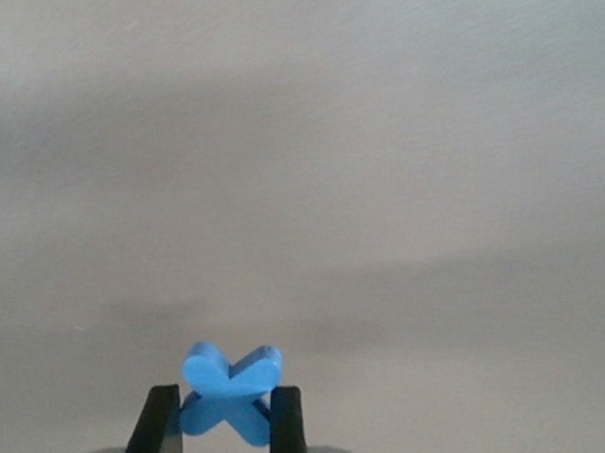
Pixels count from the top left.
How far from the camera would you say the surface at (261, 396) is, in cm? A rough figure will do. Tell me briefly.
=> 15 cm from the camera.
What's the distance between the surface at (141, 98) and the surface at (261, 396), in cm? A rough figure will do. Tell me briefly.
=> About 10 cm, straight-line.
From the surface at (365, 279), how far is the surface at (69, 215), in cm? A rough figure will do. Tell me briefly.
=> I'd say 10 cm.
From where this photo was taken, how far away is the surface at (356, 116), in cm? A rough figure will do. Tell me briefly.
=> Roughly 20 cm.
In the actual world, the surface at (108, 208) is how far from the surface at (143, 261), in cm? A rough figure will do. Tell me briefly.
=> Best guess: 2 cm.
Estimate the distance from the camera to the surface at (143, 261). Measure in cm. A rough figure will do. Tell me briefly.
=> The camera is 21 cm from the surface at (143, 261).
